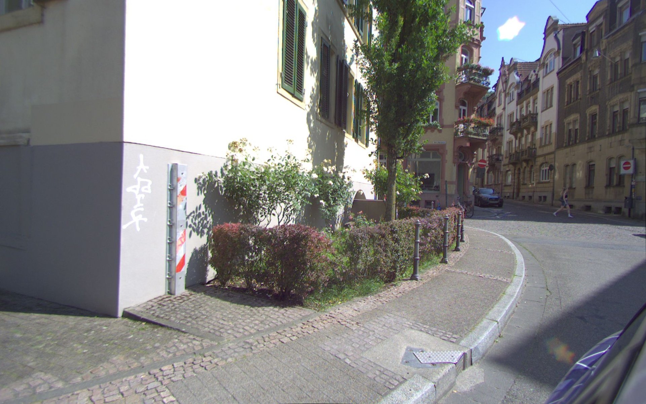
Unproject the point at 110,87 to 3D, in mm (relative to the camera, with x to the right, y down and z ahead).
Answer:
(-2137, -1091, 3430)

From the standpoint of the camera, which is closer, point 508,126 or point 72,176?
point 72,176

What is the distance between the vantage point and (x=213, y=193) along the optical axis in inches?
183

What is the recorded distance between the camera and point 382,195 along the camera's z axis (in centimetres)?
1106

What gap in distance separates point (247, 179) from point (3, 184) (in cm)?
290

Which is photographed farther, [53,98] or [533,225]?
[533,225]

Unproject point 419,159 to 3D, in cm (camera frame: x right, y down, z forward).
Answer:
(707, -261, 2349)

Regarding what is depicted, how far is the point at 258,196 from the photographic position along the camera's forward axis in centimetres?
509

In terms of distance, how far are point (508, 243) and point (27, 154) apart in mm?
10092

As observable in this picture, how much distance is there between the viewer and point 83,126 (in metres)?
3.57

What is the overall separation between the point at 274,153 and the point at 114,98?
8.33 feet

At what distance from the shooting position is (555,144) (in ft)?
101

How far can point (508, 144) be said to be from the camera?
140ft

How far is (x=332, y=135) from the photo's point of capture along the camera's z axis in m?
9.19

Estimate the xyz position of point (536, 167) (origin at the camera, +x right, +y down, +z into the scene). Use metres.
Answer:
(22.83, -3.13, 35.08)

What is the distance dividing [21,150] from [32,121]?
0.37 meters

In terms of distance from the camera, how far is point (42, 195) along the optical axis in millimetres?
3781

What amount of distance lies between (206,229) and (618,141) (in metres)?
28.1

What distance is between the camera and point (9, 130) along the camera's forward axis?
13.1 feet

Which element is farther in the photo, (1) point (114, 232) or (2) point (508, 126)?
(2) point (508, 126)

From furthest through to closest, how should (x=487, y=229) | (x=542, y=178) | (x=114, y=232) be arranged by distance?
(x=542, y=178) > (x=487, y=229) > (x=114, y=232)

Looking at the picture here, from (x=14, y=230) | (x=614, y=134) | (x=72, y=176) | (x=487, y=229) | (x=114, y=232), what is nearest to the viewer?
(x=114, y=232)

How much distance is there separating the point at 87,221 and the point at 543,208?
30014 millimetres
